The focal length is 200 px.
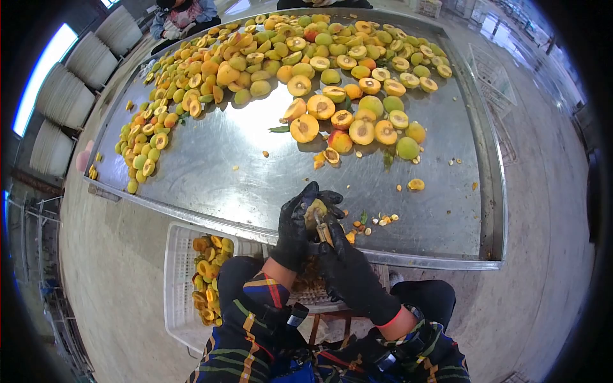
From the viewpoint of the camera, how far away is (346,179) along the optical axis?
445 mm

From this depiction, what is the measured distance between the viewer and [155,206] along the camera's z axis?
468 mm

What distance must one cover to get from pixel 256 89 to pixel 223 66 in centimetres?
15.0

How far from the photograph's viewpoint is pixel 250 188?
478mm

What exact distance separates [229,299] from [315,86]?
59.8 centimetres

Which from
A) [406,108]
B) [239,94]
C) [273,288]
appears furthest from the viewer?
[239,94]

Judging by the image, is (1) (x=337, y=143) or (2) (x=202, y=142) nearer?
(1) (x=337, y=143)

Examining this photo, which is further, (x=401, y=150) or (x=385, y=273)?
(x=385, y=273)

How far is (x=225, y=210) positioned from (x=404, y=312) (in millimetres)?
452

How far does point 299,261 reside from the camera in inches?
12.38

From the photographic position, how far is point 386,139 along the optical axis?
42.5cm

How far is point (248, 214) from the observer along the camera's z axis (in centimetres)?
46.2

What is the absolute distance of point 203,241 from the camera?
2.613ft

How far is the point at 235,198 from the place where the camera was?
0.479 metres

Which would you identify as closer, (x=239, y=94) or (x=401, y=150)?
(x=401, y=150)

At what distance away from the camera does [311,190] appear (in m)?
0.302

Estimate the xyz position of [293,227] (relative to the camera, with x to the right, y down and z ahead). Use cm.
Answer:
(-1.7, 4.3, 29.3)

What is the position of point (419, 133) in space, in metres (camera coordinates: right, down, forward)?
(0.292, -0.166, 0.418)

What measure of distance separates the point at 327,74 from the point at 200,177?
0.491m

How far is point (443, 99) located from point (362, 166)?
0.400m

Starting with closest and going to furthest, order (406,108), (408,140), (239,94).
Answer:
1. (408,140)
2. (406,108)
3. (239,94)

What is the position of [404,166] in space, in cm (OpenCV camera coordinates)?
(24.1, -7.7, 42.8)

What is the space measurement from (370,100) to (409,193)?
0.255 meters
